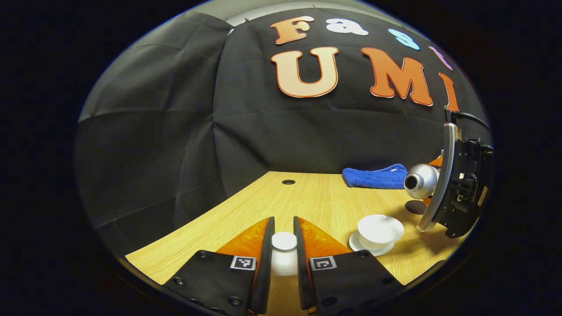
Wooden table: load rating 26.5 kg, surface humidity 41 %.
Which of the point at <243, 195> and the point at <350, 202> is at the greater distance from the camera?
=> point at <243, 195>
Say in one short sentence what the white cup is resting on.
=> The white cup is on a white saucer.
How far away does the point at <165, 175> sit from the point where this was shot? In cm, please.
=> 37.7
Which of these two is further from the camera: the light wooden table near <316, 197>, the point at <212, 90>?
=> point at <212, 90>
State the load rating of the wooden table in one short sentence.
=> The wooden table's load rating is 26.5 kg.
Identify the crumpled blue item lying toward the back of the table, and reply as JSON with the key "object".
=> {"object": "blue cloth"}
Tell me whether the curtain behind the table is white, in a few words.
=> No, it's black.
Which sits in front relative to the camera, the point at <178, 148> or the point at <330, 113>?
=> point at <178, 148>
